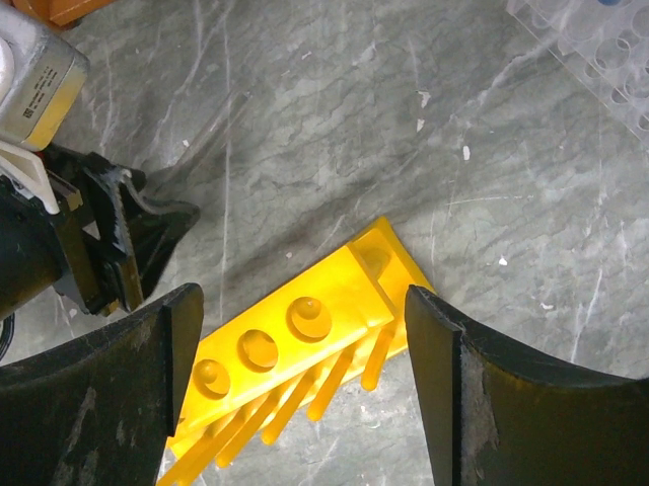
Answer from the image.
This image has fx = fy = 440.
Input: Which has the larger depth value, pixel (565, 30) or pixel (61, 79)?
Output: Pixel (565, 30)
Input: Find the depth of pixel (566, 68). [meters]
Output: Approximately 0.236 metres
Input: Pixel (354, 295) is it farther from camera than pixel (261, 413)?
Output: No
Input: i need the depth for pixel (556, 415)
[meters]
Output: Approximately 0.053 metres
